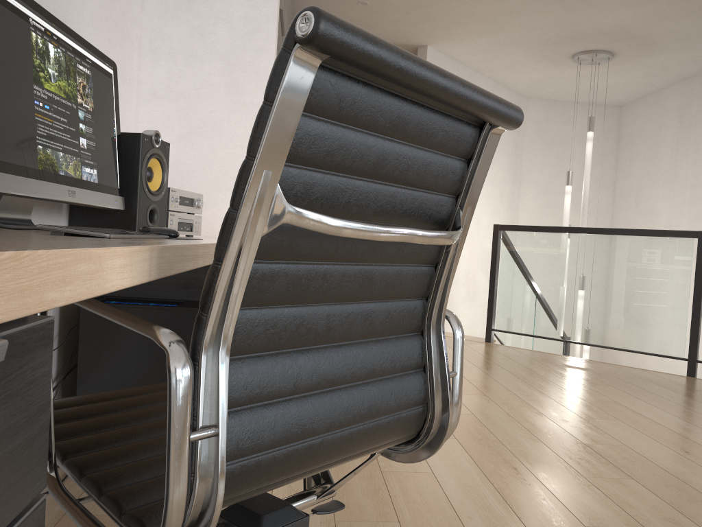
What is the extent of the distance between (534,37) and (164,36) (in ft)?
12.4

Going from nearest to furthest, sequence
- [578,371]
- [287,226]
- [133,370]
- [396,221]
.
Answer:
[287,226]
[396,221]
[133,370]
[578,371]

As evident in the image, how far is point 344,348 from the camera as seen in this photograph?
0.85m

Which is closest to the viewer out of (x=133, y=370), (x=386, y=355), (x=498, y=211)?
(x=386, y=355)

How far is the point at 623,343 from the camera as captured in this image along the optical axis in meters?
4.47

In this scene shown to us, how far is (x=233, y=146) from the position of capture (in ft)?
9.11

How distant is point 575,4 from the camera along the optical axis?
4659 mm

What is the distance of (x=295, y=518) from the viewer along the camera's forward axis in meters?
0.93

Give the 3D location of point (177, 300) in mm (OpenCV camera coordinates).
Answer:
(-606, 131, 2129)

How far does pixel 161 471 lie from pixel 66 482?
121 centimetres

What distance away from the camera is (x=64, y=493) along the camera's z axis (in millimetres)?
780

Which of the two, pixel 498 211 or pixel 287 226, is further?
pixel 498 211

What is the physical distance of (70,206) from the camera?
200 centimetres

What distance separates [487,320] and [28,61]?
4.33 metres

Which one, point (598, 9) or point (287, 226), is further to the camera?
point (598, 9)

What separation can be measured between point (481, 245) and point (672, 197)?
2.05 meters

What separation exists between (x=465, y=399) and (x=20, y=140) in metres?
2.44

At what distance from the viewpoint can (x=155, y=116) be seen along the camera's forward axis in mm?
2740

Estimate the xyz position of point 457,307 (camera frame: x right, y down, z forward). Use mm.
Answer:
(1159, 481, 6609)

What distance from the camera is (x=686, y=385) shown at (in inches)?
153

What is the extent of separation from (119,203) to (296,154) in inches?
54.7

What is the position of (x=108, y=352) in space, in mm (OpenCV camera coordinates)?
(-768, 281, 1928)

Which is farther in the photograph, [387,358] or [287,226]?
[387,358]
